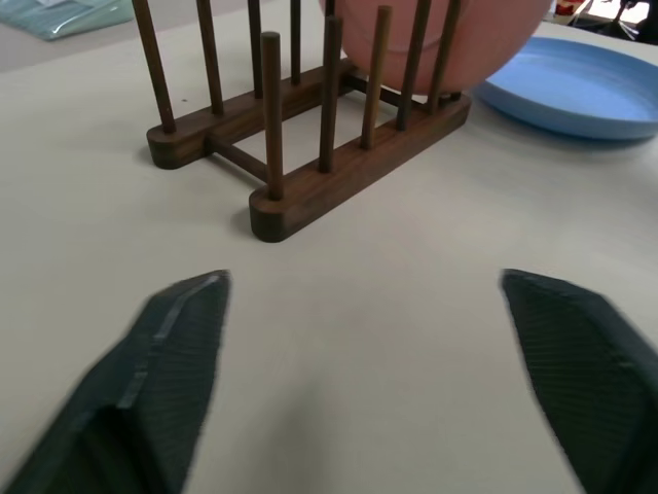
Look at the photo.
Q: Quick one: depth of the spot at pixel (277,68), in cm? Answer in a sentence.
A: The camera sees the spot at pixel (277,68) at a depth of 17.2 cm.
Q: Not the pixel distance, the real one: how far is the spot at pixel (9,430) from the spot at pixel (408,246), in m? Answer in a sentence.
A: The estimated distance from the spot at pixel (408,246) to the spot at pixel (9,430) is 0.173 m.
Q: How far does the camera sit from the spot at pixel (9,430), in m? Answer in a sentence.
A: The depth of the spot at pixel (9,430) is 0.126 m.
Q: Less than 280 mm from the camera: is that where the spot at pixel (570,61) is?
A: No
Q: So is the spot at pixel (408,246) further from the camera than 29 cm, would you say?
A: No
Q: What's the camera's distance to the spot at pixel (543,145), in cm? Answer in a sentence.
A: From the lens, the spot at pixel (543,145) is about 30.2 cm away.
